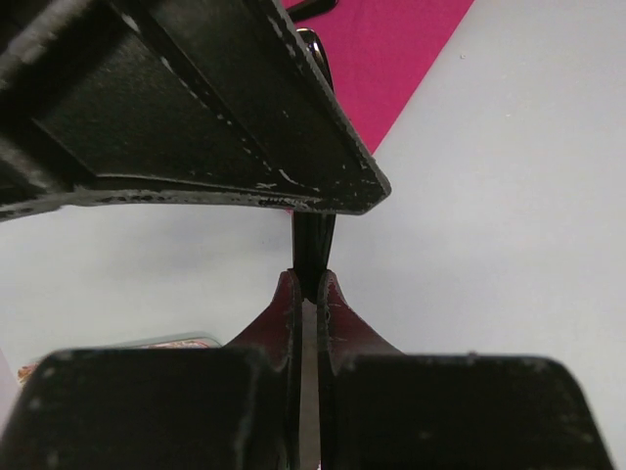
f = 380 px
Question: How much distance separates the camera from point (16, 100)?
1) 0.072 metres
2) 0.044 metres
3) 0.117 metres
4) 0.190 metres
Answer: 1

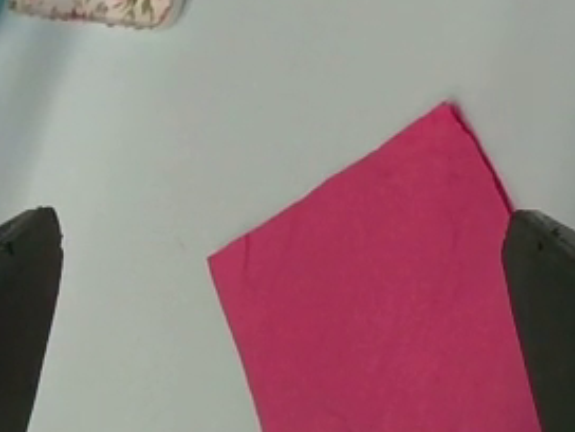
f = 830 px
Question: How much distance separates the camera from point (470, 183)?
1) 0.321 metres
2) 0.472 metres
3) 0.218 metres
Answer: 2

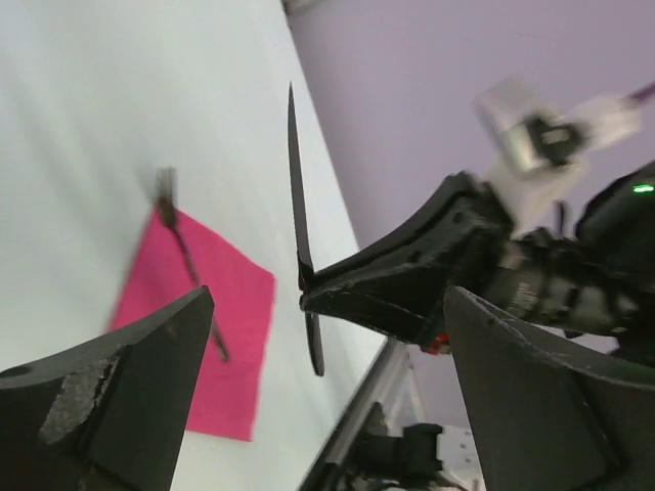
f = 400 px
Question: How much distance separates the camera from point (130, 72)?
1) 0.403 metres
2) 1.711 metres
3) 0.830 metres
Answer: 1

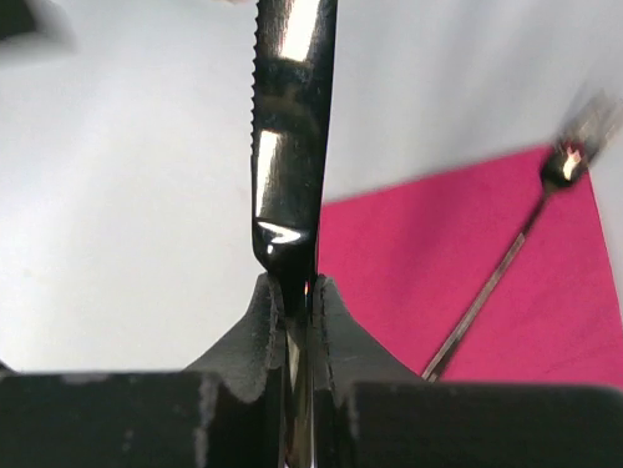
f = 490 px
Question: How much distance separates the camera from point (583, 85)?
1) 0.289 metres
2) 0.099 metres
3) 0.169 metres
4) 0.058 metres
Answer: 1

